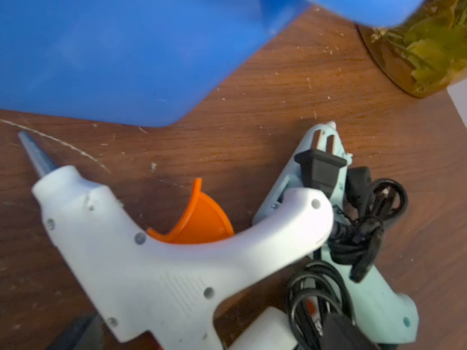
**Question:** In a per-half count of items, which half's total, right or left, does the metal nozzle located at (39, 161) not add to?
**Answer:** Right

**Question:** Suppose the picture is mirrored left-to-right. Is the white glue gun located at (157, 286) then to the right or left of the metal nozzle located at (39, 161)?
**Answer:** Left

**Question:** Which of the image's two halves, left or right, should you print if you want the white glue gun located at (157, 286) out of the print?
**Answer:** Right

